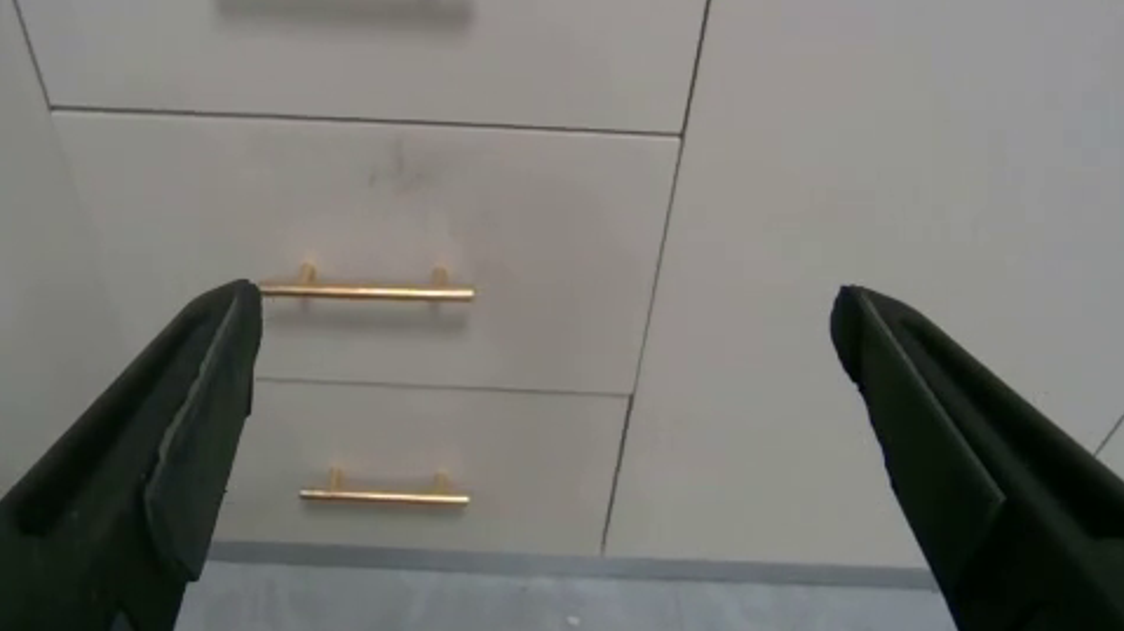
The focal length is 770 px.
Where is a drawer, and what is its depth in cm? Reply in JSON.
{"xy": [538, 34], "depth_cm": 43.6}
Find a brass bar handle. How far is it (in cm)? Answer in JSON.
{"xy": [303, 289], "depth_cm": 54.8}
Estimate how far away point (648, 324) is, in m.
0.571
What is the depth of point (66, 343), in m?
0.615
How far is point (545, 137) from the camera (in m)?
0.476
